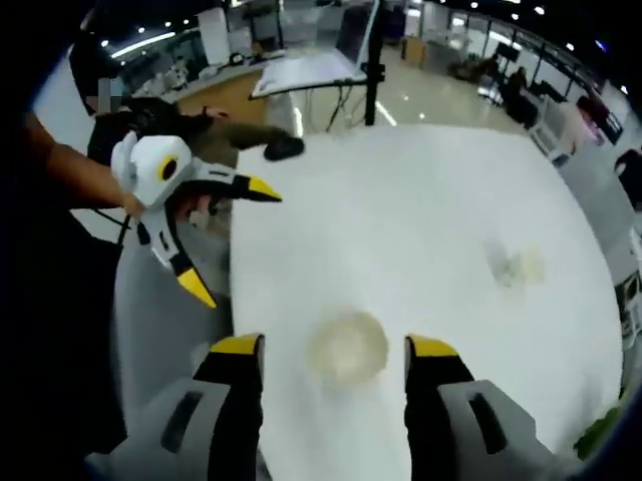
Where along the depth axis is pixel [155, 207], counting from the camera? Pixel [155, 207] sits about 171 millimetres away.
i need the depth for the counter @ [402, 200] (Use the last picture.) Approximately 382 millimetres.
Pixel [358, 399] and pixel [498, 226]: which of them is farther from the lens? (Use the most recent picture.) Pixel [498, 226], by depth.
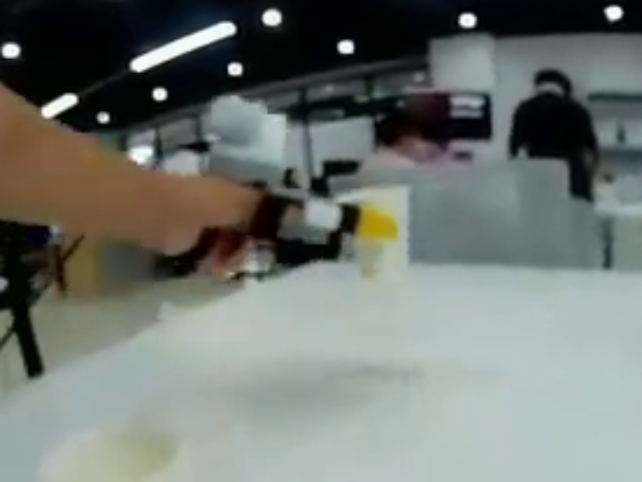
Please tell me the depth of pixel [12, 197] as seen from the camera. I'd say 302 millimetres.
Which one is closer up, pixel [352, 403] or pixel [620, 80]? Pretty sure it's pixel [352, 403].
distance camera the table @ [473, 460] Somewhere near 354 millimetres.
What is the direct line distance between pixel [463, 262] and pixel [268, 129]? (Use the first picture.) I'd say 990 millimetres.
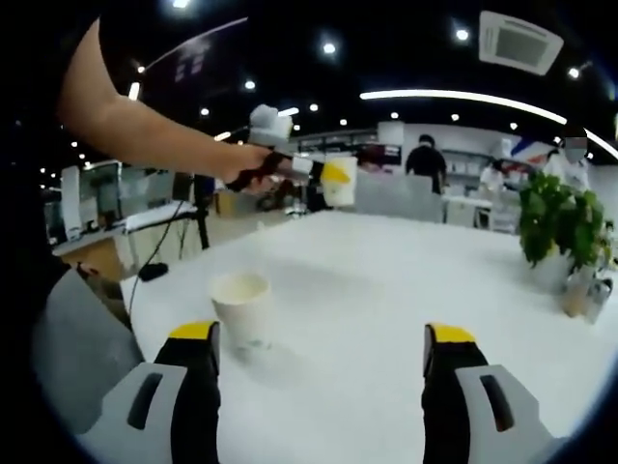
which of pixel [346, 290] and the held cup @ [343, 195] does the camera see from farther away That would be pixel [346, 290].
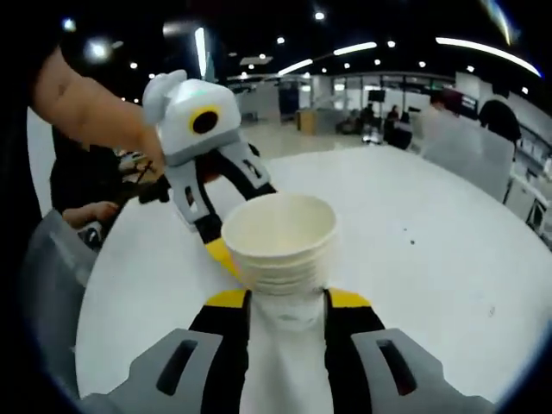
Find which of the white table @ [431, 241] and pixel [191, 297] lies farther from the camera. Looks like the white table @ [431, 241].
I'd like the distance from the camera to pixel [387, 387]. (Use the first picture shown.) About 231 millimetres from the camera.
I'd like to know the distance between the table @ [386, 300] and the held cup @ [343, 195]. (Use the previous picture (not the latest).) Just about 216 millimetres.
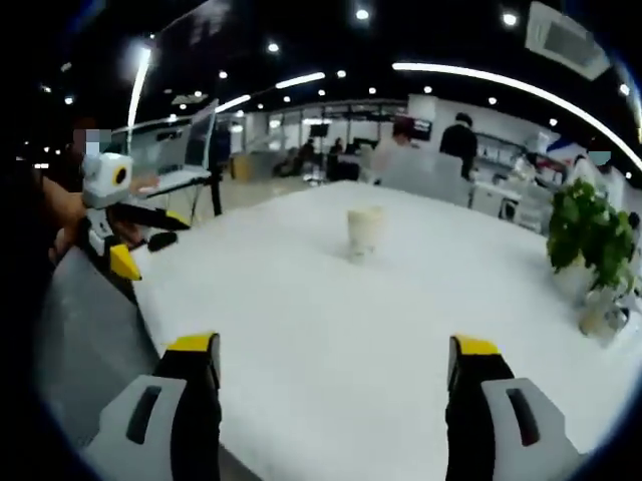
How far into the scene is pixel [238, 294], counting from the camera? Roughly 323 millimetres from the viewpoint.
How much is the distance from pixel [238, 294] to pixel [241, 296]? Approximately 6 millimetres.
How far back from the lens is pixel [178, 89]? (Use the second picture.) 5470 millimetres, roughly.
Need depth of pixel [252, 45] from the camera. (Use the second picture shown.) Estimated at 5494 millimetres.
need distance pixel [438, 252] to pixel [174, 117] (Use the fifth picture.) Roughly 6907 millimetres.
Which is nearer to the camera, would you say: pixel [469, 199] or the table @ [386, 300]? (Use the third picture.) That's the table @ [386, 300].
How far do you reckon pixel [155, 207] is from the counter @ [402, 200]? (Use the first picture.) It's about 389 millimetres.
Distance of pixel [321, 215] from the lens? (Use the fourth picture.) Roughly 114 millimetres.
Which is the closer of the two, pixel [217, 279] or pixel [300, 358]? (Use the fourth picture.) Pixel [300, 358] is the nearer one.
